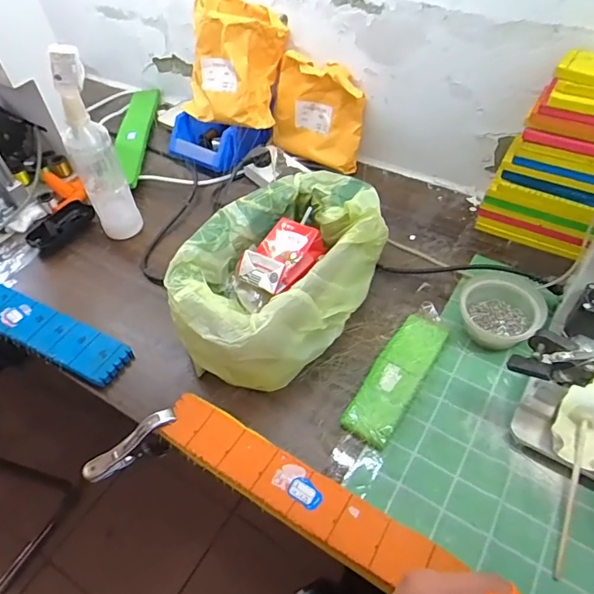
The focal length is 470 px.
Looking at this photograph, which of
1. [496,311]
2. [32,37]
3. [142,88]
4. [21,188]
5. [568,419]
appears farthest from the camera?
[142,88]

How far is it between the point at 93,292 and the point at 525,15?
0.698 metres

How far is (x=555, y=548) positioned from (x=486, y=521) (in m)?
0.062

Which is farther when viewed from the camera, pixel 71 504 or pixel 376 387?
pixel 71 504

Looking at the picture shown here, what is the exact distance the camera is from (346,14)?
69.7 centimetres

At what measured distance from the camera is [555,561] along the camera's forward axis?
1.407ft

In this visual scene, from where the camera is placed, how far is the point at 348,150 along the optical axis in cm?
79.9

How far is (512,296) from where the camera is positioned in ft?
1.891

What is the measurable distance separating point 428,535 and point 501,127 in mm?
549

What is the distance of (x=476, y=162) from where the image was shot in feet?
2.393

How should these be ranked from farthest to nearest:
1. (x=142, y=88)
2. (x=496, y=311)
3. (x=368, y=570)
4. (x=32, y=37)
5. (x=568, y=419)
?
(x=142, y=88), (x=32, y=37), (x=496, y=311), (x=568, y=419), (x=368, y=570)

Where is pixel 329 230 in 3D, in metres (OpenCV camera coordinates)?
(0.042, -0.088, 0.617)

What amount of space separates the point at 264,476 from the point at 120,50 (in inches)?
37.51

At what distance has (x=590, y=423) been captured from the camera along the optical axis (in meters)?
0.478

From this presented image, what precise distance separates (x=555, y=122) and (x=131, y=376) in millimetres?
602

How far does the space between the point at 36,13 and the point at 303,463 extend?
735 millimetres

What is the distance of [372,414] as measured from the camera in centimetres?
52.1

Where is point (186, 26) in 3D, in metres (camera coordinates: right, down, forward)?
(-0.209, -0.509, 0.879)

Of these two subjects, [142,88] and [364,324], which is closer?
[364,324]

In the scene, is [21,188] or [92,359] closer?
[92,359]

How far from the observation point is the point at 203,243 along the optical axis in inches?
22.22

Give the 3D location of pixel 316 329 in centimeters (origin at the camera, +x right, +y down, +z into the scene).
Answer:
(2.2, 3.8, 54.9)

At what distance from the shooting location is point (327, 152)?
0.822 metres
